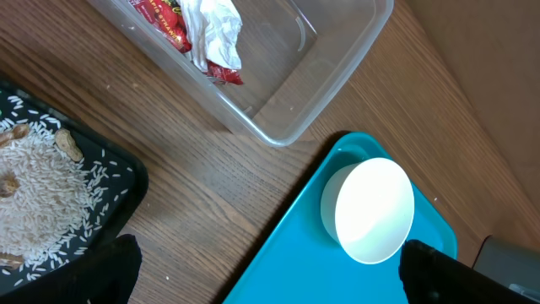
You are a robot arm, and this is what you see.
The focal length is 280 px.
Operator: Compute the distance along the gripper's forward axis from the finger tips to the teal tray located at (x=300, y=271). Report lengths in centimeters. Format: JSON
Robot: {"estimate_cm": 15.8}
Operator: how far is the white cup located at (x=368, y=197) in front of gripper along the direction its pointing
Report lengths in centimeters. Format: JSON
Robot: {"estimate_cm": 21.4}
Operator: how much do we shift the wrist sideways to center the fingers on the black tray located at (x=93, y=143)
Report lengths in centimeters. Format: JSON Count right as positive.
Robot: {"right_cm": -14.8}
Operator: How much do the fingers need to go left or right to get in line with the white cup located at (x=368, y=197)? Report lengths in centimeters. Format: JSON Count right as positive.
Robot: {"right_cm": 12.2}
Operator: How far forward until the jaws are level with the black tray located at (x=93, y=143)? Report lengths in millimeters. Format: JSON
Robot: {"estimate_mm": 137}
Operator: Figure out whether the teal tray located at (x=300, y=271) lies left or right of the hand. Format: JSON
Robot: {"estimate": "right"}
